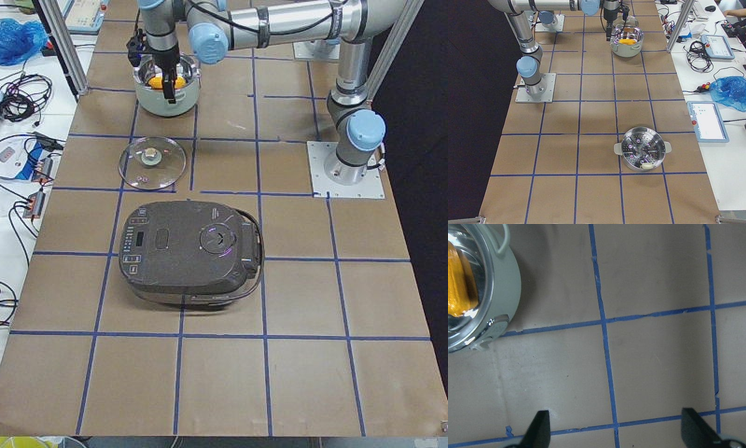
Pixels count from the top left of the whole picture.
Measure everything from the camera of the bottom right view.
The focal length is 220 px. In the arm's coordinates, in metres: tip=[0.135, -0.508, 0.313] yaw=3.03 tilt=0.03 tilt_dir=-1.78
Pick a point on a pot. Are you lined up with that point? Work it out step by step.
Pot: at (506, 284)
Spot straight below the gripper: (603, 353)
Error right in the picture ≈ -0.165 m
Error up in the picture ≈ 0.132 m
Picture right, in the arm's axes = (cos(yaw), sin(yaw)) = (cos(3.03), sin(3.03)) = (-0.994, 0.111)
Picture up, in the arm's axes = (-sin(yaw), cos(yaw)) = (-0.111, -0.994)
Move = error right × picture right + error up × picture up = -0.165 × (-0.994, 0.111) + 0.132 × (-0.111, -0.994) = (0.149, -0.150) m
New position = tip + move = (0.135, -0.508) + (0.149, -0.150) = (0.284, -0.658) m
Distance to move = √(0.149² + (-0.150)²) = 0.211 m
Lined up (within 0.02 m)? 0.211 ≥ 0.02, so no
